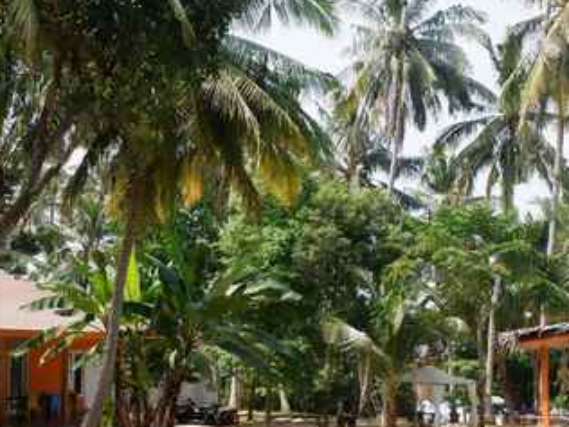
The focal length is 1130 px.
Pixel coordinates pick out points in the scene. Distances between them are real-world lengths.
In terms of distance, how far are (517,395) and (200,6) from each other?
2758cm

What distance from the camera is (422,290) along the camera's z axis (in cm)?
2729

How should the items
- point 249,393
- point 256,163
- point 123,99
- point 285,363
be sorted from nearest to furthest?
point 123,99, point 256,163, point 285,363, point 249,393

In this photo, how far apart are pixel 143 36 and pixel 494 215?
19.0 meters

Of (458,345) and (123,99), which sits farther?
(458,345)

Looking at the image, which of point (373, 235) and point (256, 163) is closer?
point (256, 163)

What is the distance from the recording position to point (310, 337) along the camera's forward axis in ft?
88.3

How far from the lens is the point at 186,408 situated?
30.0m

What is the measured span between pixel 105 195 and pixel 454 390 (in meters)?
21.0

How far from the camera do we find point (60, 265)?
81.3 feet

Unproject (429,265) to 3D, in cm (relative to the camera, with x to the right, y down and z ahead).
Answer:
(354, 128, 2766)

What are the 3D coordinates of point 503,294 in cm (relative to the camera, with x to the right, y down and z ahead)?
(558, 207, 2880)

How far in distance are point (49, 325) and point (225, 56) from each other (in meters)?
10.2

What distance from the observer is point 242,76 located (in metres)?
14.5

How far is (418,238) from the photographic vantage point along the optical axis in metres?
27.4

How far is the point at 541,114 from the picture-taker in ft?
103

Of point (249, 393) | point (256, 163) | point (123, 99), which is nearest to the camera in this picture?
point (123, 99)

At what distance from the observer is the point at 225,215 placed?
28.3 meters

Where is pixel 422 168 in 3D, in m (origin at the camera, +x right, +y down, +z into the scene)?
(5.19, -1.70, 42.66)

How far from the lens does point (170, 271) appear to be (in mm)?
17239

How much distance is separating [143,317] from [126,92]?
18.9 feet

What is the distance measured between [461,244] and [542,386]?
42.6ft

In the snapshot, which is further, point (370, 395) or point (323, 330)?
point (370, 395)
